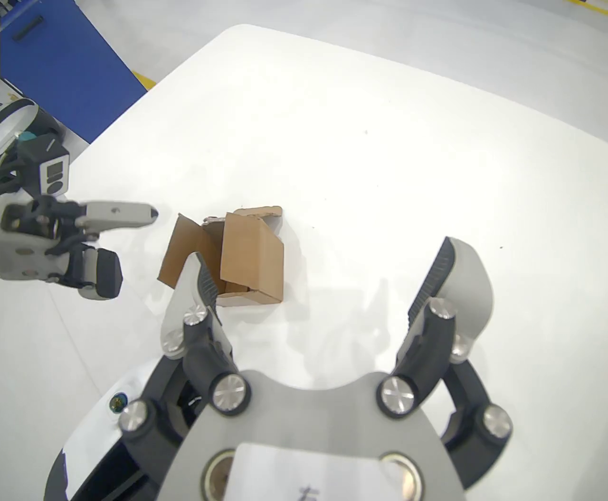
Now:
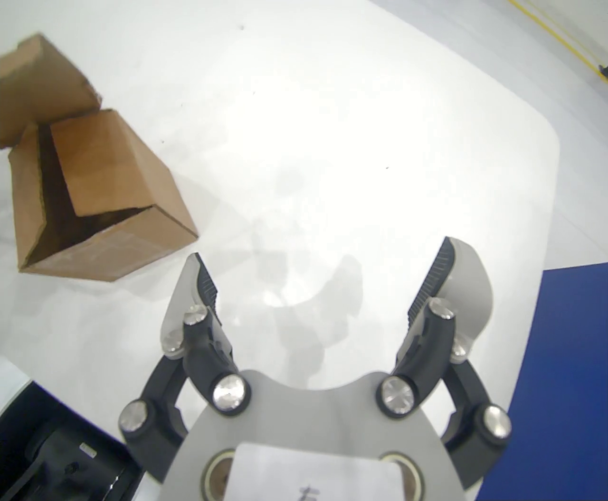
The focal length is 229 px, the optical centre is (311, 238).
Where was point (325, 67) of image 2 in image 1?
[436, 157]
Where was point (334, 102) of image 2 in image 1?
[446, 187]
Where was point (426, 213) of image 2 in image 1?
[547, 292]
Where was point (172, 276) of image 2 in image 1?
[317, 330]
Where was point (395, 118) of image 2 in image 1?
[509, 198]
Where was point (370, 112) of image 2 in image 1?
[482, 194]
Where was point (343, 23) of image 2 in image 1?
[451, 113]
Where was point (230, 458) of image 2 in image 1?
on the gripper
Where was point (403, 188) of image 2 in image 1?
[521, 266]
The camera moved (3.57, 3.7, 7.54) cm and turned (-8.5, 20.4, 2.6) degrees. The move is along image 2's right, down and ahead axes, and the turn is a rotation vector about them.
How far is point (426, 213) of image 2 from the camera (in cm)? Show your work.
Match in image 1: (547, 292)
Lens distortion: too large to triangulate
Depth by eye ≈ 25.2 cm
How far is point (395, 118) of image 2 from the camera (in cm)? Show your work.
Match in image 1: (509, 198)
Lens distortion: small
With the camera's turn undone = (509, 198) rotated by (8.5, -20.4, -2.6) degrees = (398, 167)
Shift in y = 167 - 118 = 49 px
Pixels from centre = 167 - 238 = -71 px
Depth = (focal length · move down - pixels from centre · move ahead) / shift = (229 · 3.7 - (-71) · 7.54) / 49 = (847.3 - (-535.34)) / 49 = 1382.64 / 49 = 28.2 cm
